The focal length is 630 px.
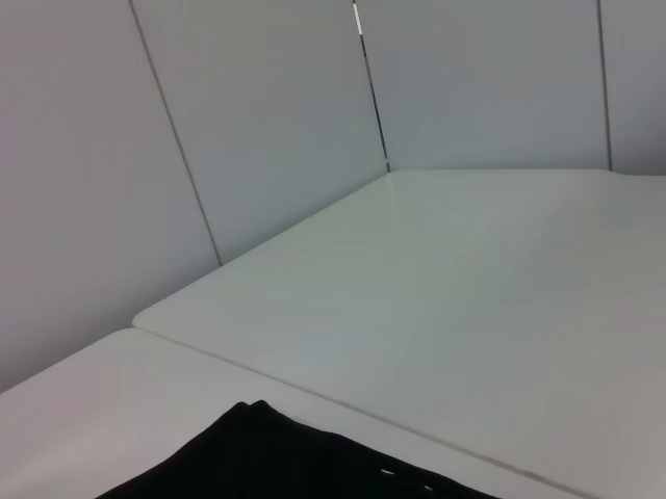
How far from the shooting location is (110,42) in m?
0.813

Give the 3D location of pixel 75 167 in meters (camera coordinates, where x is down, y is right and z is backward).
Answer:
(-0.107, -0.337, -0.814)

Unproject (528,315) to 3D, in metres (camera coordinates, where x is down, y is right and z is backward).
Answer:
(0.062, 0.183, -0.614)

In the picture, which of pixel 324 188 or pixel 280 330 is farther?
pixel 324 188

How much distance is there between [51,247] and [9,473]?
12.43 inches

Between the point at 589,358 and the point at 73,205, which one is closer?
the point at 589,358

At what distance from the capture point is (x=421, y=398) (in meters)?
0.534

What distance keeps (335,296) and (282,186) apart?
1.090 ft

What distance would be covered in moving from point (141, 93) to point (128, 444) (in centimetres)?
48.0

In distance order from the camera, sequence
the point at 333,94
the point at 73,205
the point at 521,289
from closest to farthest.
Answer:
the point at 521,289 < the point at 73,205 < the point at 333,94

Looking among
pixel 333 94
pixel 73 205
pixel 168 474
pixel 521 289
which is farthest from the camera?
pixel 333 94

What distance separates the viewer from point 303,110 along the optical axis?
1.035m

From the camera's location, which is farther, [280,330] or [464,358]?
[280,330]

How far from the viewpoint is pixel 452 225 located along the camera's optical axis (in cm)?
88.0

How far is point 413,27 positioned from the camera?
3.314 feet

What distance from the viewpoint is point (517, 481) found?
1.398 feet

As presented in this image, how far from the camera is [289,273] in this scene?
86.2 cm

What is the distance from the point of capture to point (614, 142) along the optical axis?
2.930ft

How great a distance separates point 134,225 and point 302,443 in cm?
48.6

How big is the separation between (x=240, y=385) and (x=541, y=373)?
285 millimetres

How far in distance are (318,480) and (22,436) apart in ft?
1.153

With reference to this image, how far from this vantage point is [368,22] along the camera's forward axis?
1.058m

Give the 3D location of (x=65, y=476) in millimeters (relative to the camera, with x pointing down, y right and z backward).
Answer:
(198, -241, -559)
